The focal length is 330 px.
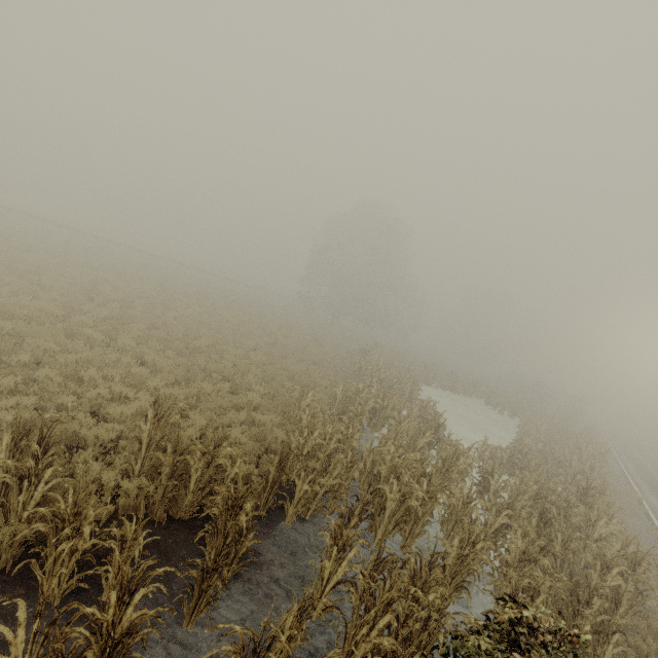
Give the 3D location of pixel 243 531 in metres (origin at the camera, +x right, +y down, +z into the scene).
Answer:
(-1.38, 3.25, 5.29)

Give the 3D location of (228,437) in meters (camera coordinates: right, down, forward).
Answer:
(-2.74, 2.97, 9.00)

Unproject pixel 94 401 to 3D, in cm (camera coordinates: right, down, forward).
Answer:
(-588, 181, 823)

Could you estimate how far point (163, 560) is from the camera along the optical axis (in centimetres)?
527

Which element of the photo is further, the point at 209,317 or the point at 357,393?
the point at 209,317

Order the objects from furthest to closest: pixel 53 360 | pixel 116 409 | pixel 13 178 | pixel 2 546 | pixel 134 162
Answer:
pixel 134 162 > pixel 13 178 > pixel 53 360 > pixel 116 409 > pixel 2 546

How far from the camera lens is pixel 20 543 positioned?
4707 millimetres

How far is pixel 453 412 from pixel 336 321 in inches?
1200

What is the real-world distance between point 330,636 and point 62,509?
4.36 metres

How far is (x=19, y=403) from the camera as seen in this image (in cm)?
726

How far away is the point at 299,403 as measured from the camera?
36.7 ft

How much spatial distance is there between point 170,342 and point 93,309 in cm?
385

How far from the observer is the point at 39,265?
18344 mm

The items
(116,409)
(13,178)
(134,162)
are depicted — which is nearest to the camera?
(116,409)

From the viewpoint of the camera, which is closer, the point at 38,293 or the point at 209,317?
the point at 38,293

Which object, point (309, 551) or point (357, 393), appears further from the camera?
point (357, 393)

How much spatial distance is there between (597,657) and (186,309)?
23.1 metres

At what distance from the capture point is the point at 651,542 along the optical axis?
43.7ft

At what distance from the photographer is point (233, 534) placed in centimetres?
522

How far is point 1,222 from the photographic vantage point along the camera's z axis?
2608 centimetres
